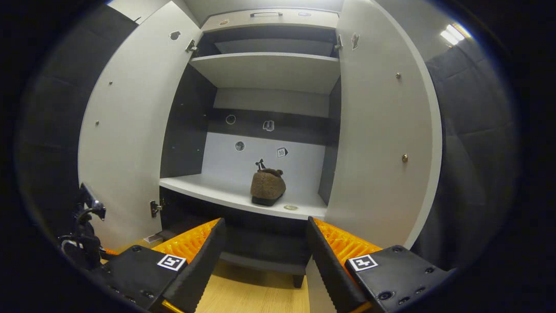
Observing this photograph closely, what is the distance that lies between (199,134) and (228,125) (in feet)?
0.427

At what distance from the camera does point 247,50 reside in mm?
556

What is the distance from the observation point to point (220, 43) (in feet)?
1.634

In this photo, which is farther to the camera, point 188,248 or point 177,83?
point 177,83

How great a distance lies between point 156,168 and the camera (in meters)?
0.373

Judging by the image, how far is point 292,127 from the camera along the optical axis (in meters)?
0.642

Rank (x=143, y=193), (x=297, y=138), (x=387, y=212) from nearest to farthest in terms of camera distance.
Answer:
(x=387, y=212) → (x=143, y=193) → (x=297, y=138)

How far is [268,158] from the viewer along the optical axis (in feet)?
2.127

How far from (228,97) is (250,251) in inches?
26.96

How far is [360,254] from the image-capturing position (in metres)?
0.077

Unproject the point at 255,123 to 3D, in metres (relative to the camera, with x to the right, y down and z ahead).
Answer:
(-0.091, -0.153, 0.653)

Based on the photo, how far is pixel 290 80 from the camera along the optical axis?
54.0cm

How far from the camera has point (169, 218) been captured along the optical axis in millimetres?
417

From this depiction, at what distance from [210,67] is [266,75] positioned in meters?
0.203

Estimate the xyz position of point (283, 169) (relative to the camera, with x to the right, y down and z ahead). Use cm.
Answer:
(2.1, 5.6, 64.3)

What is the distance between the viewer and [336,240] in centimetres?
9.9

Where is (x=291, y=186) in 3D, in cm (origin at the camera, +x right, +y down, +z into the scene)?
(5.6, 13.5, 64.0)

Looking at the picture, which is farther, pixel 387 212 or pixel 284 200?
pixel 284 200

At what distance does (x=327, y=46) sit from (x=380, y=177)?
1.934 feet

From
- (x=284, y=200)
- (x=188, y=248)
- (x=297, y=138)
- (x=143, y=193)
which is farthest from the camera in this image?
(x=297, y=138)

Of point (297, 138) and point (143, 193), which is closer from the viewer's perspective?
point (143, 193)

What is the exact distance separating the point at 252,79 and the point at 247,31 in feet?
0.750

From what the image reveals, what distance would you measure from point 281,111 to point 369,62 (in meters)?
0.472
